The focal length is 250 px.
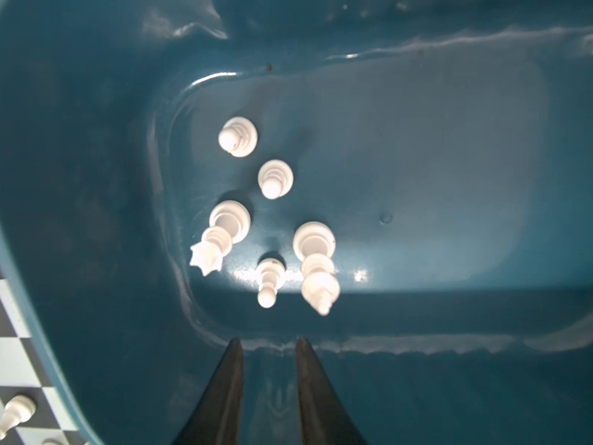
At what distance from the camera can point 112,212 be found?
9.1cm

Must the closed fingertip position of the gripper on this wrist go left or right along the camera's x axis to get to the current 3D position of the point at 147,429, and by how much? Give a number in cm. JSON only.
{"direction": "left", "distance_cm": 4.6}

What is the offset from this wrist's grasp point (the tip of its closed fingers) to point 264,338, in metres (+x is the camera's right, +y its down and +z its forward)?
(-0.006, 0.016, 0.048)

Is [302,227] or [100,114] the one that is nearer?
[100,114]

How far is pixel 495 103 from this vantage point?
10.7cm

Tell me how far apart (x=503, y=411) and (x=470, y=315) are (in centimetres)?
3.7

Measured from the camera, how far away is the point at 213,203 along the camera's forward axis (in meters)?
0.118

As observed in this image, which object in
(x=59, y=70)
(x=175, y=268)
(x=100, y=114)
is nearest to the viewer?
(x=59, y=70)

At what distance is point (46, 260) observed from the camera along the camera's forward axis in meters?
0.067

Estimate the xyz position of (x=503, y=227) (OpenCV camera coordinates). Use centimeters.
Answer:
(9.2, 0.2, 12.5)

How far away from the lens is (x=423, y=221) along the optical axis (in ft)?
0.406

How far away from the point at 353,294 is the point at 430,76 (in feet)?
0.321

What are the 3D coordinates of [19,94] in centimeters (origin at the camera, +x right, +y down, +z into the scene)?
(-6.9, -3.0, 5.3)

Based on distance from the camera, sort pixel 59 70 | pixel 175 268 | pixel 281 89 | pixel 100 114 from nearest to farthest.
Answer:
1. pixel 59 70
2. pixel 100 114
3. pixel 281 89
4. pixel 175 268

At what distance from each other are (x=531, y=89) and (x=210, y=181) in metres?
0.135

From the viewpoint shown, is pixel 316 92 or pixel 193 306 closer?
pixel 316 92

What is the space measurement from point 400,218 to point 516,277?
0.063 metres

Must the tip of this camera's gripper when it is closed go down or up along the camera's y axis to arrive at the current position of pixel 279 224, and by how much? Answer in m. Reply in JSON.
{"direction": "up", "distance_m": 0.045}

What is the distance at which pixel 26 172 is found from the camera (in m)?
0.060

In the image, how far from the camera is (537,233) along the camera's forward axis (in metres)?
0.127

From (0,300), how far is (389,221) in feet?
0.679

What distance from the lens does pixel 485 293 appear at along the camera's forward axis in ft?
0.449

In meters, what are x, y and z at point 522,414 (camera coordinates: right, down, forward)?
(0.094, 0.076, 0.122)

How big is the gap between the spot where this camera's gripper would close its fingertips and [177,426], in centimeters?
5.2

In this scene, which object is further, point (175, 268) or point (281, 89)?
point (175, 268)

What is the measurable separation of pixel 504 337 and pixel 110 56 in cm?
20.4

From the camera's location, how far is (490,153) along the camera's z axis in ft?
0.373
